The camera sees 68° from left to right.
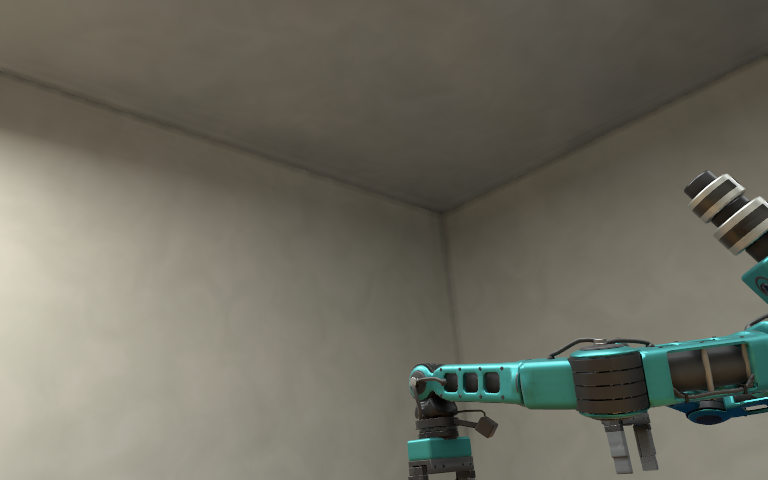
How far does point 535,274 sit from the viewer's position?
4.704 metres

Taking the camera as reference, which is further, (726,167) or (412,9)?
(726,167)

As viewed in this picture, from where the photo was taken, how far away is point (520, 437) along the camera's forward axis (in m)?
4.511

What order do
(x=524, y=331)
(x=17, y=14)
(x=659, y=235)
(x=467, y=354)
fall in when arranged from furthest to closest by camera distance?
(x=467, y=354), (x=524, y=331), (x=659, y=235), (x=17, y=14)

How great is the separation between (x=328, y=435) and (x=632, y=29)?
328.0cm

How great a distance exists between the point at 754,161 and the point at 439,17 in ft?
7.347

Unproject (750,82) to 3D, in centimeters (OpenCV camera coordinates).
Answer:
(242.0, -104.0, 373.6)

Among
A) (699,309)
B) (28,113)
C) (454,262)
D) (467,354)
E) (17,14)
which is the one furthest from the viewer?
(454,262)

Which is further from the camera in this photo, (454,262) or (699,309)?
(454,262)

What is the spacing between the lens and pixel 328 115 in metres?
3.963

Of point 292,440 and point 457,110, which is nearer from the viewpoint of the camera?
point 292,440

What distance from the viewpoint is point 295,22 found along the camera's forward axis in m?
3.126

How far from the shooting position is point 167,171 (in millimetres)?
3811

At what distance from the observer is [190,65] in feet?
11.103

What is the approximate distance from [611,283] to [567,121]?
1.255 metres

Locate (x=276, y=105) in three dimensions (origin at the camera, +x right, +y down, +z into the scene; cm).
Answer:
(-72.4, -90.6, 381.2)

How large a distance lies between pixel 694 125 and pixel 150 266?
12.387ft

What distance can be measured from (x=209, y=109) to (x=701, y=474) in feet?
12.860

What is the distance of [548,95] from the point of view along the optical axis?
3.938m

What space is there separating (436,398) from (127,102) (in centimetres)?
347.0

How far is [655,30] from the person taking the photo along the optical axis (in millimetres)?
3404

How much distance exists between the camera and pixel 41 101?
3406 millimetres

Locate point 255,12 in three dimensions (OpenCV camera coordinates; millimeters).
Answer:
(-690, -1222, 3037)
